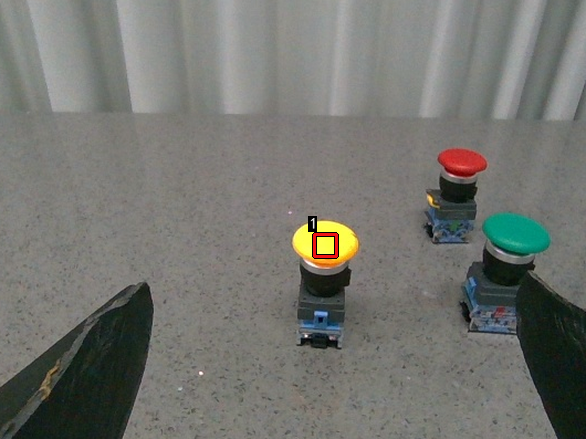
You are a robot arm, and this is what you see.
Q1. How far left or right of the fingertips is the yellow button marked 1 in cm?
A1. right: 1.4

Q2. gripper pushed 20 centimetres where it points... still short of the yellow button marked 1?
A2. No.

